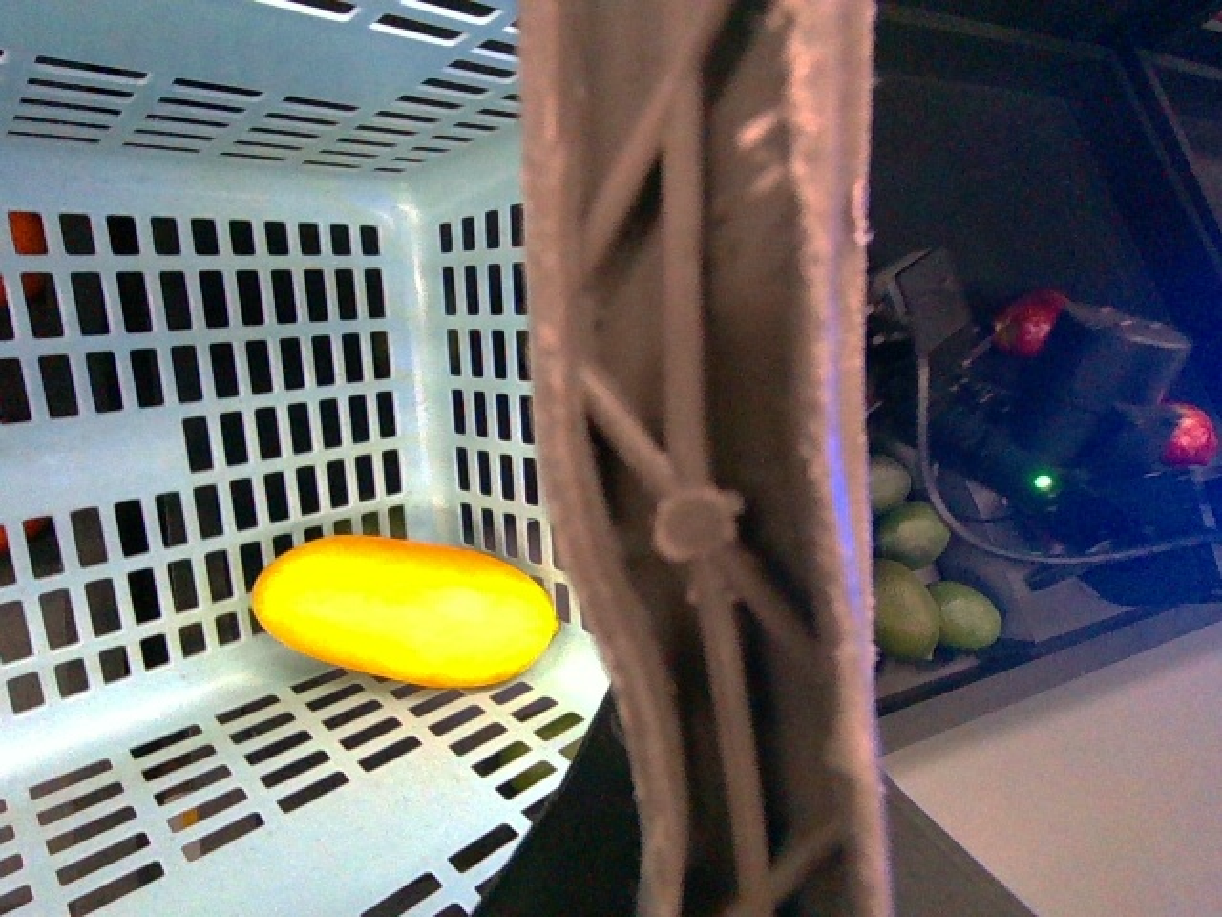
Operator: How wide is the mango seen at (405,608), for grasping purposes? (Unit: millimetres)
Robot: 54
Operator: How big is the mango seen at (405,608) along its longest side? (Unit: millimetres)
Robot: 118
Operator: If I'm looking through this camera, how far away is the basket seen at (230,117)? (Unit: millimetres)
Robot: 219
